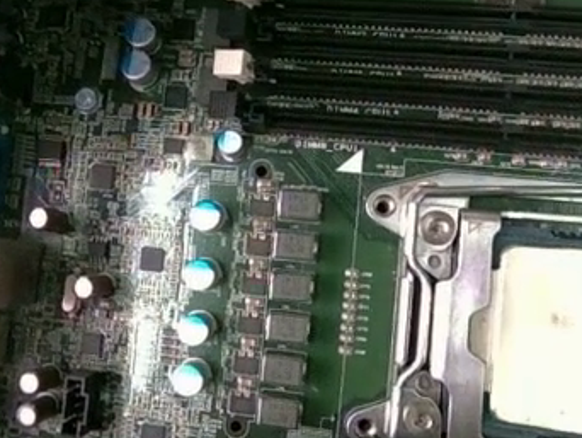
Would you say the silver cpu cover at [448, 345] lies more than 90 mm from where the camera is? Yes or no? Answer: Yes
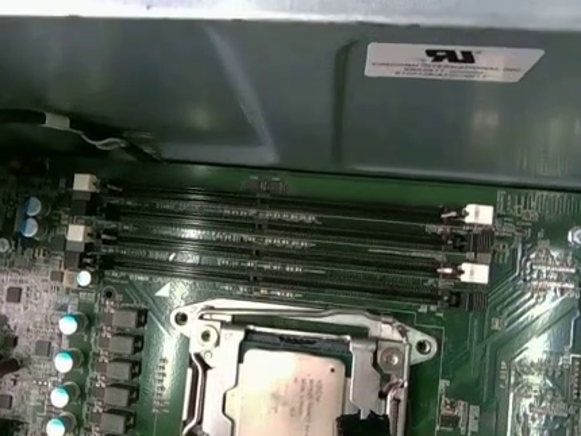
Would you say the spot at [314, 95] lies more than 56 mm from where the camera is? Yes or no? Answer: Yes
